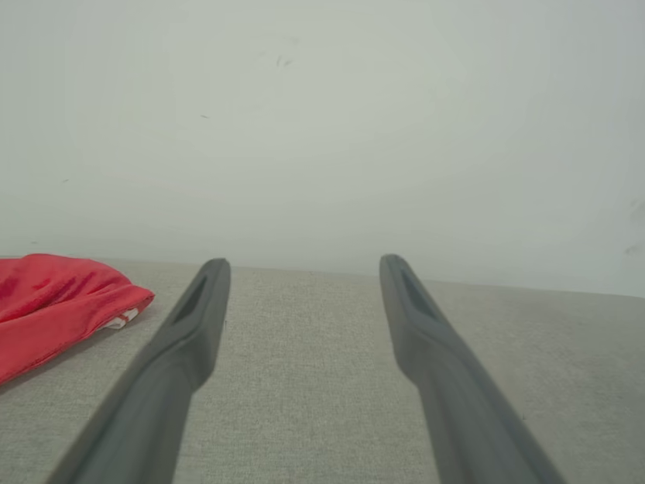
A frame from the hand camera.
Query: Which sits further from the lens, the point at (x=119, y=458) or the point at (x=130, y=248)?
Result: the point at (x=130, y=248)
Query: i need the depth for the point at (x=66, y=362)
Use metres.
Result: 0.288 m
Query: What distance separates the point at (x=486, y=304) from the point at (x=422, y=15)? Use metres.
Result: 0.417 m
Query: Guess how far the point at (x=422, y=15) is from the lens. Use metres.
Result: 0.542 m
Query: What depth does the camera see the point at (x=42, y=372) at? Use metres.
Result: 0.276 m
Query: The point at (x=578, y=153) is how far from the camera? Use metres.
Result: 0.660 m
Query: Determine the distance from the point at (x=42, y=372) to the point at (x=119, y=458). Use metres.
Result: 0.288 m
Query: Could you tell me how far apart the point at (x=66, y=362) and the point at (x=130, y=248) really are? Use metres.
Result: 0.372 m
